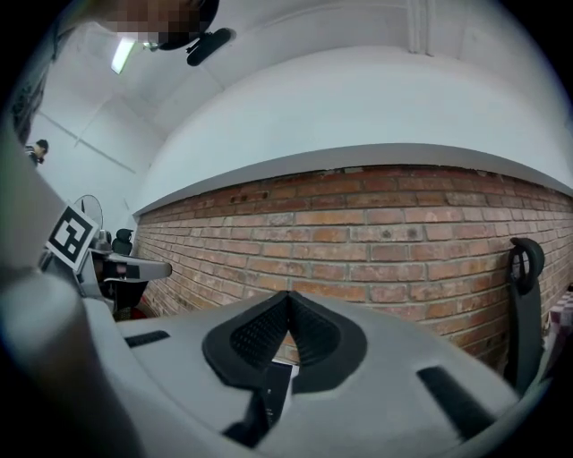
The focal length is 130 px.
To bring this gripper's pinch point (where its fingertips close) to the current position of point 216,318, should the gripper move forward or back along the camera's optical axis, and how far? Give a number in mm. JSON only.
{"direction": "back", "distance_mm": 44}

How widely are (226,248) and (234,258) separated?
0.065 meters

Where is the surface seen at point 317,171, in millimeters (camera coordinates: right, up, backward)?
(116, 215, -506)

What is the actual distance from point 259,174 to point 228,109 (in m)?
0.852

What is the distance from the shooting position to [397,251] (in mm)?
327

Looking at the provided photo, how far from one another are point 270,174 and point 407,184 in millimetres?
503

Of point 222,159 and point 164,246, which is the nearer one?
point 222,159

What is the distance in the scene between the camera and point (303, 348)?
0.081m

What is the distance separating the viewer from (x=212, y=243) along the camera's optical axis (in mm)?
612

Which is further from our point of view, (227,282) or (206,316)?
(227,282)

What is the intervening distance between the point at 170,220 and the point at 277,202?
0.990 m

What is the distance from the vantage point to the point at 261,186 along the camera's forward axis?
1.948 feet

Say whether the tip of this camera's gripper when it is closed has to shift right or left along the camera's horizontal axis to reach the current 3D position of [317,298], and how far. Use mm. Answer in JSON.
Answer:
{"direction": "right", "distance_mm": 29}

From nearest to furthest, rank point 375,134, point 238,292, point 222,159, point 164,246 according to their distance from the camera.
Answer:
point 375,134, point 238,292, point 222,159, point 164,246

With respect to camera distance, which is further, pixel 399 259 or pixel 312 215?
pixel 312 215

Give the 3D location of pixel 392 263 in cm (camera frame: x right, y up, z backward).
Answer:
(30.0, -10.9, -32.4)

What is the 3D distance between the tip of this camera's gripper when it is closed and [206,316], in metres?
0.059

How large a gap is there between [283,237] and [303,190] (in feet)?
0.645

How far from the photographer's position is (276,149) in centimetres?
43.2

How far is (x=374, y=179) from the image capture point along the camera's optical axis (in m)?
0.410

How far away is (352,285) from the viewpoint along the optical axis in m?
0.350

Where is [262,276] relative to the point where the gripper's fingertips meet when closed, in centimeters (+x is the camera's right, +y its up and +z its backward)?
(-8.4, -13.2, -35.7)

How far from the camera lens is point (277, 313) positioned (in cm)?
8.8

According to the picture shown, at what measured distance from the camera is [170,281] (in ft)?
2.229

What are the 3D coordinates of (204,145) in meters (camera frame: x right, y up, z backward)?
(-0.549, 0.529, -0.730)

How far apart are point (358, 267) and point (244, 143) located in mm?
645

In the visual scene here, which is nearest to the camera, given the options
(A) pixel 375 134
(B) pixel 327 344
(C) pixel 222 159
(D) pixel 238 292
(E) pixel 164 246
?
(B) pixel 327 344
